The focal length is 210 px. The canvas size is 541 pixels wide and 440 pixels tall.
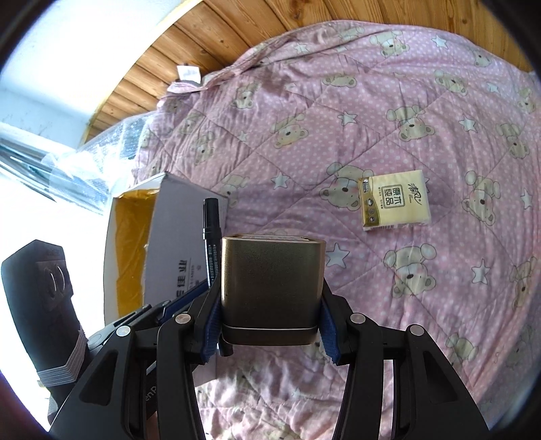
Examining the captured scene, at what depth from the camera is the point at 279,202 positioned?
0.892 ft

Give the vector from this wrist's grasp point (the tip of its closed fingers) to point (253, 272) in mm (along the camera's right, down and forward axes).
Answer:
(-7, -16, -43)

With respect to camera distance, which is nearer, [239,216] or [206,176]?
[239,216]

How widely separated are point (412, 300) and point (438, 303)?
0.107ft

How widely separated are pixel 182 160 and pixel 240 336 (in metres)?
0.392

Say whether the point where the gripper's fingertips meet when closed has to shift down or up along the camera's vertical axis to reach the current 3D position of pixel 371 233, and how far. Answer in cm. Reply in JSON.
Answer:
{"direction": "up", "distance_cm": 2.7}

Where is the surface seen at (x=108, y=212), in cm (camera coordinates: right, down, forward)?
(-71.9, -5.6, 73.4)

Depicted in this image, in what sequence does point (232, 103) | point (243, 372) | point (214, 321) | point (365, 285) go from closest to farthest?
point (214, 321), point (365, 285), point (243, 372), point (232, 103)

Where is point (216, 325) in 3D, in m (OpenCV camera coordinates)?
(-0.023, 0.045, 0.083)

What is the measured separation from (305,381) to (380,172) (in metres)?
0.264

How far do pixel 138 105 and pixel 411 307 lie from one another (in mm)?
847

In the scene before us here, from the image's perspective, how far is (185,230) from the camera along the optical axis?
24.6 cm

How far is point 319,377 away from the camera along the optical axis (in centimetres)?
19.3

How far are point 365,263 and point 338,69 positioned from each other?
28.7 cm

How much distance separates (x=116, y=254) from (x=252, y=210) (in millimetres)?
298

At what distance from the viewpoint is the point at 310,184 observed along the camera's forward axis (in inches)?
9.95

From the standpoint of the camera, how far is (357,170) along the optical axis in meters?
0.225

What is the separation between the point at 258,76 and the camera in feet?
1.050

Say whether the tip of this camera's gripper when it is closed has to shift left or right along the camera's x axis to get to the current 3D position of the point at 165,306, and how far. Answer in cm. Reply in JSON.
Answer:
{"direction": "left", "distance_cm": 8.1}

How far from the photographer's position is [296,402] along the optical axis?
0.641ft

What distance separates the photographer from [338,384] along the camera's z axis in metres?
0.178

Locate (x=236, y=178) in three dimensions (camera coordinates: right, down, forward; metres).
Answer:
(-0.050, -0.073, 0.322)

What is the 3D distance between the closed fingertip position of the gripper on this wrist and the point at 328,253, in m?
0.117

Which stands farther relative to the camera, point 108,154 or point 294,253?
point 108,154

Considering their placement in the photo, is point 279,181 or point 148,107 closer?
point 279,181

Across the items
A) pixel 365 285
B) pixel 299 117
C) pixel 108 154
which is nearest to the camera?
pixel 365 285

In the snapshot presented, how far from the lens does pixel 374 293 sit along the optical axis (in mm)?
190
